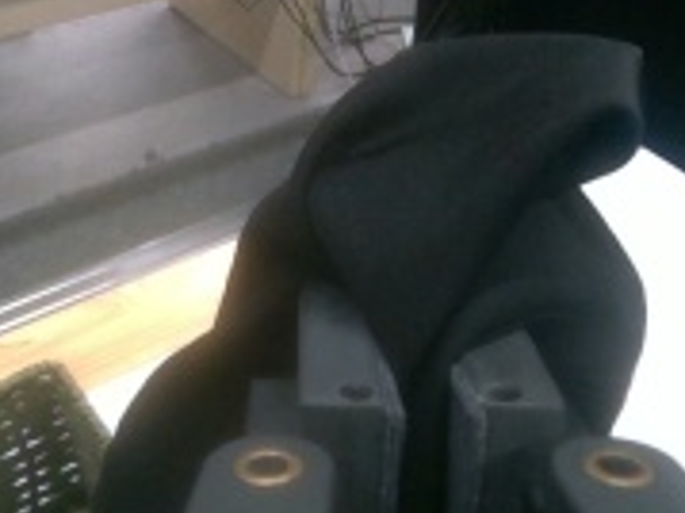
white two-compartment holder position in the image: not found
cloth position in the image: (476, 212)
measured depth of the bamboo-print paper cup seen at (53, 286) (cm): can't see any bamboo-print paper cup
